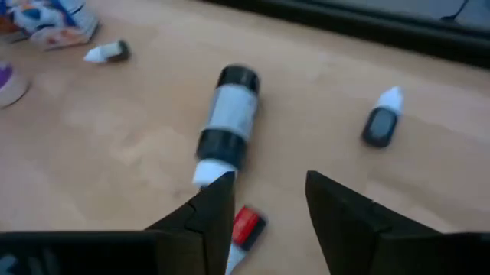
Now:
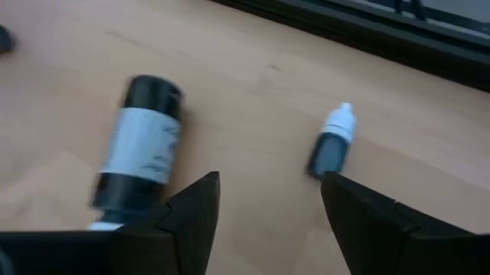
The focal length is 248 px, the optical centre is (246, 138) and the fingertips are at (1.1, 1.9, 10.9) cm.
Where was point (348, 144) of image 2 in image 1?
[398, 115]
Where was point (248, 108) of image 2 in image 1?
[310, 94]
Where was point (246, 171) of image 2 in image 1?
[310, 139]
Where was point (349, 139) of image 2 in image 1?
[398, 111]
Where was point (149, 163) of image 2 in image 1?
[238, 125]
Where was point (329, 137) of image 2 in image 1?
[381, 110]
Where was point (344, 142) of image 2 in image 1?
[395, 113]
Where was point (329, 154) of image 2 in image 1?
[382, 121]
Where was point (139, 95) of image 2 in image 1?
[229, 78]
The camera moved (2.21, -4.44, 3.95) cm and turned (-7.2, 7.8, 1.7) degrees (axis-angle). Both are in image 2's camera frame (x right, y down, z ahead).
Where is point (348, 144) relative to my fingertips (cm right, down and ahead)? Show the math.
Match in image 1: (398, 115)
Lens distortion: small
Without the rotation = (398, 115) rotated by (7.2, -7.8, -1.7) degrees = (356, 82)
Parallax in y = 82 - 144 = -62 px
Pixels from centre = 82 - 138 = -56 px
Depth = (focal length * move down - pixels from centre * move ahead) / parallax = (248 * (-4.44) - (-56) * 3.95) / (-62) = (-1101.12 - (-221.2)) / (-62) = -879.92 / (-62) = 14.2 cm
Right of the camera = (x - centre x) * depth / focal length = (348 - 246) * 14.2 / 248 = 5.8 cm
Down from the camera = (y - centre y) * depth / focal length = (144 - 138) * 14.2 / 248 = 0.3 cm
Offset = (right, down, depth) - fingertips = (5.8, 0.3, 14.2) - (1.1, 1.9, 10.9) = (4.7, -1.6, 3.3) cm
Is that point where the fingertips would close? no
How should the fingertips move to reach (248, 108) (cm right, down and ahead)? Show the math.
Match in image 1: (310, 94)
Lens distortion: small
Without the rotation = (310, 94) rotated by (7.2, -7.8, -1.7) degrees = (275, 61)
Parallax in y = 61 - 108 = -47 px
Pixels from centre = 61 - 138 = -77 px
Depth = (focal length * move down - pixels from centre * move ahead) / parallax = (248 * (-4.44) - (-77) * 3.95) / (-47) = (-1101.12 - (-304.15)) / (-47) = -796.97 / (-47) = 17.0 cm
Right of the camera = (x - centre x) * depth / focal length = (248 - 246) * 17.0 / 248 = 0.1 cm
Down from the camera = (y - centre y) * depth / focal length = (108 - 138) * 17.0 / 248 = -2.1 cm
Offset = (right, down, depth) - fingertips = (0.1, -2.1, 17.0) - (1.1, 1.9, 10.9) = (-1.0, -4.0, 6.1) cm
Is that point where the fingertips would close? no
